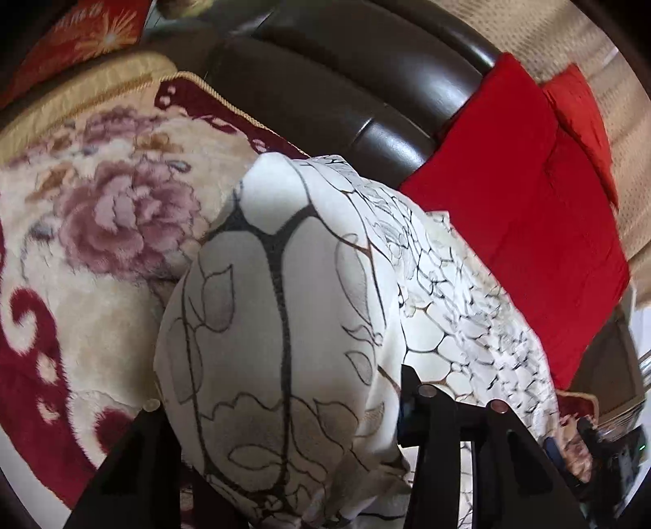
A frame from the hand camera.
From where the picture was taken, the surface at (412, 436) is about 7.1 cm away.
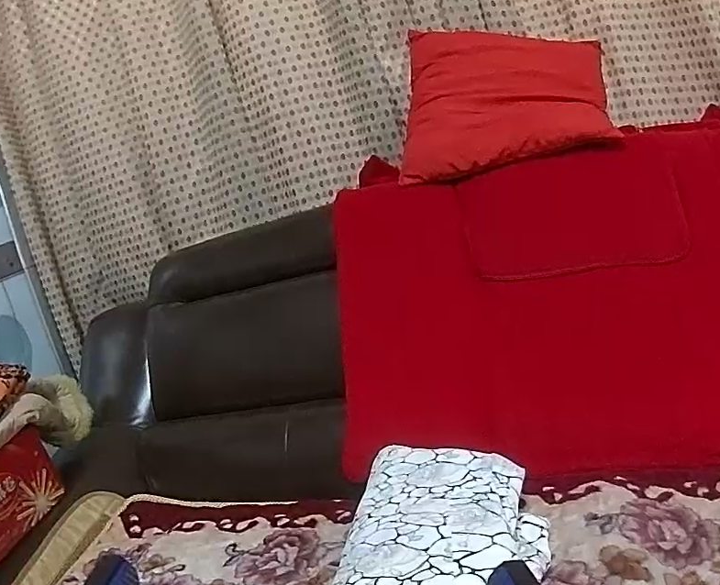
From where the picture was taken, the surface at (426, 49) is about 105.0 cm away.
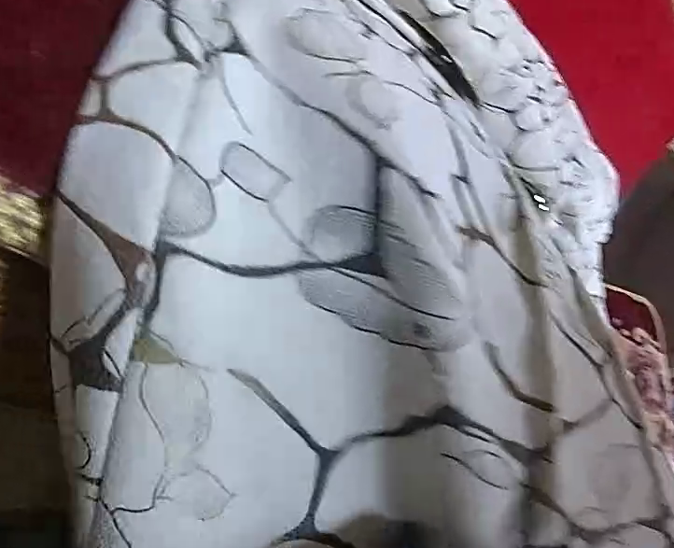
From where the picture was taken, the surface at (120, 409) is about 7.8 cm away.
